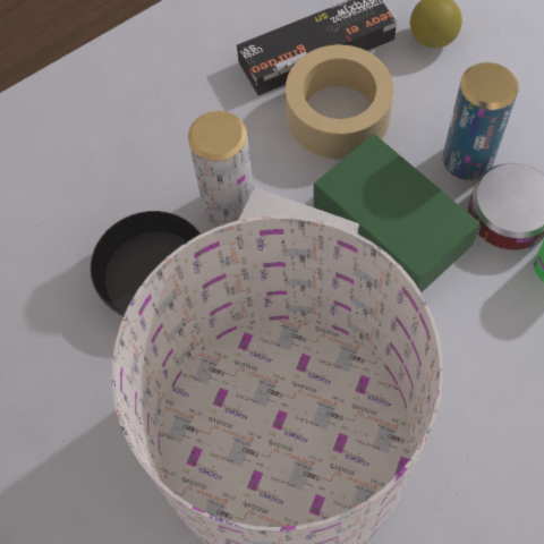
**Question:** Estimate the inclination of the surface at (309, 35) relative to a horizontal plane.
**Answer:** ~0 deg.

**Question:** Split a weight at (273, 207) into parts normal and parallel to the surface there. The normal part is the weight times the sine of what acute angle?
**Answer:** ~90 deg.

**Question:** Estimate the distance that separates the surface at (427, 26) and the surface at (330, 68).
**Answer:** ~114 millimetres.

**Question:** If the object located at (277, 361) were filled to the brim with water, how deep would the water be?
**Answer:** ~204 millimetres.

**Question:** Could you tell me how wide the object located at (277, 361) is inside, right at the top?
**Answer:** ~228 millimetres.

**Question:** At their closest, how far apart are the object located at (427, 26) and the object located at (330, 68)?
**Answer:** ~64 millimetres.

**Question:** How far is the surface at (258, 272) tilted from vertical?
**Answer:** ~0 deg.

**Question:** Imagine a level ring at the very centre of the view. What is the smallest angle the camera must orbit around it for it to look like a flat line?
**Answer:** ~65 deg.

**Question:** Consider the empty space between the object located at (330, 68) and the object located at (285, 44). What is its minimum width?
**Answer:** ~6 millimetres.

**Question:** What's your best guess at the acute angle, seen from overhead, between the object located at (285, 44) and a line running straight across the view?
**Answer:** ~26 deg.

